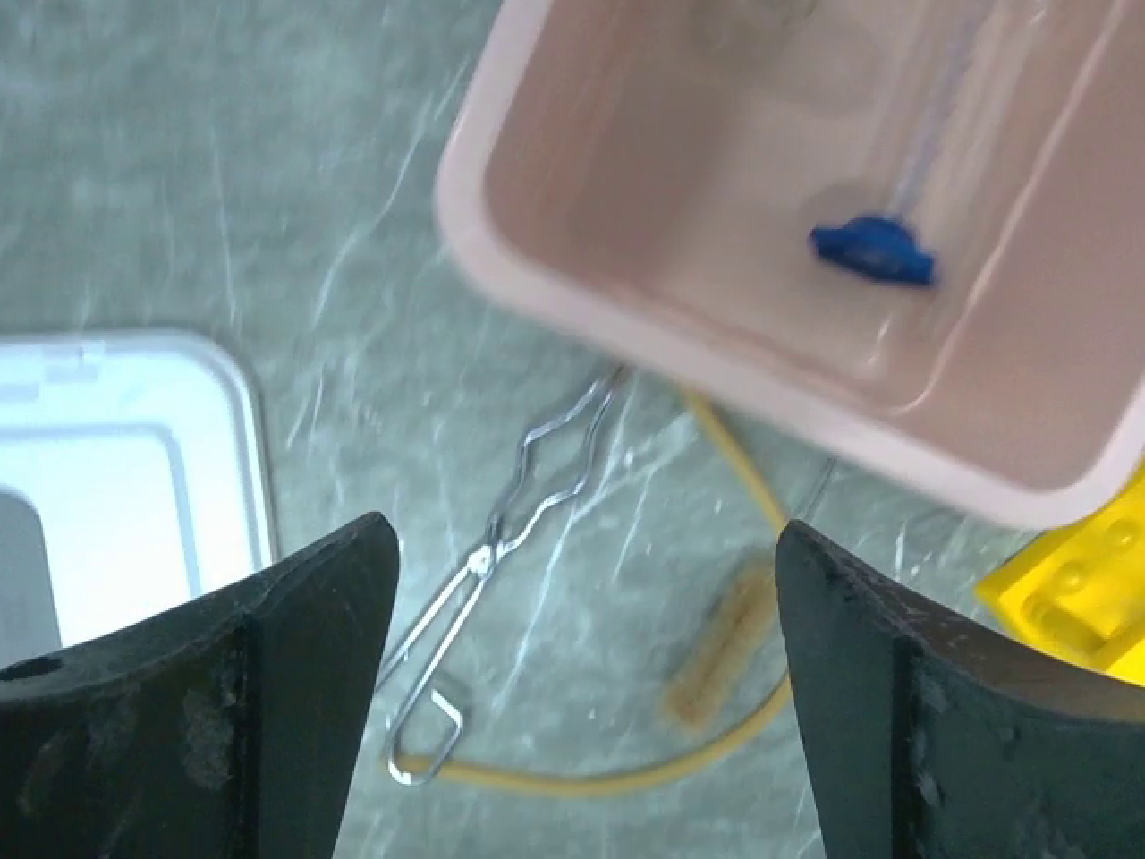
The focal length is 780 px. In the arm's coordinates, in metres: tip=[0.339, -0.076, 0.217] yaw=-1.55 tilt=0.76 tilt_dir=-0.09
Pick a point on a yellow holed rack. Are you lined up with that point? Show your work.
Yellow holed rack: at (1138, 582)
Going straight down, the gripper lands at: (559, 412)
Error right in the image: about 0.282 m
Error up in the image: about -0.083 m
Image right, in the arm's axes = (cos(yaw), sin(yaw)) = (cos(-1.55), sin(-1.55)) = (0.021, -1.000)
Image up, in the arm's axes = (-sin(yaw), cos(yaw)) = (1.000, 0.021)
Move = error right * image right + error up * image up = 0.282 * (0.021, -1.000) + (-0.083) * (1.000, 0.021) = (-0.077, -0.284) m
New position = tip + move = (0.339, -0.076) + (-0.077, -0.284) = (0.262, -0.360) m
Distance to move = sqrt((-0.077)^2 + (-0.284)^2) = 0.294 m
Lined up (within 0.02 m)? 0.294 >= 0.02, so no
